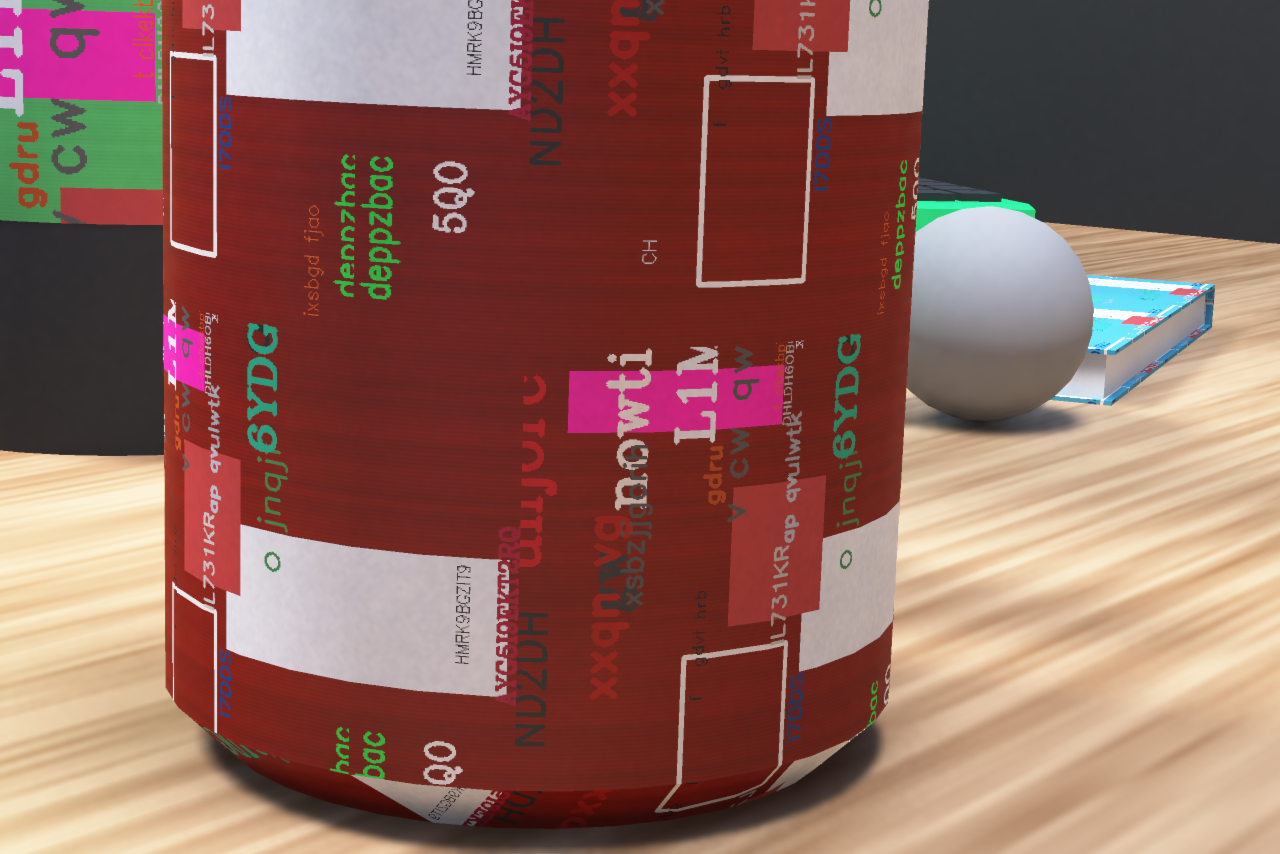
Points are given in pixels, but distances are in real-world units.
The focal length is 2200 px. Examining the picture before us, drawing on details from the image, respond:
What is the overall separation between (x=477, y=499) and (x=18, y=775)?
0.197 ft

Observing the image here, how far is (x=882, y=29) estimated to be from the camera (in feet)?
0.690

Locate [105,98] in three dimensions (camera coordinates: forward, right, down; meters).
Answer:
(0.369, -0.090, -0.055)

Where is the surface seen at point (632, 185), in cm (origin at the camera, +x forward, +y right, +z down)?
(19.7, -0.1, -2.2)

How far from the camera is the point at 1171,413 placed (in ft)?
1.509

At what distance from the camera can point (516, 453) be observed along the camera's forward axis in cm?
20.0

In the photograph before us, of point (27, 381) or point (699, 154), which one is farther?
point (27, 381)

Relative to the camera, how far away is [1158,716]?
0.255 meters

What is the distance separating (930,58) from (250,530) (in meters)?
0.756

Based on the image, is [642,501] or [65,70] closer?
[642,501]

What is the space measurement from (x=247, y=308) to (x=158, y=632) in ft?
0.263

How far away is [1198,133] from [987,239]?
47.1cm

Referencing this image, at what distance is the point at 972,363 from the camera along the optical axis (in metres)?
0.423

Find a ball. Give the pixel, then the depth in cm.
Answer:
[995,314], 41.9 cm

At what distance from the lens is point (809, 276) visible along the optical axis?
207 millimetres

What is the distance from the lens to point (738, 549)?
208mm

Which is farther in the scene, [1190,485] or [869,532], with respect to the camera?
[1190,485]

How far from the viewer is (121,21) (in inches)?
14.44
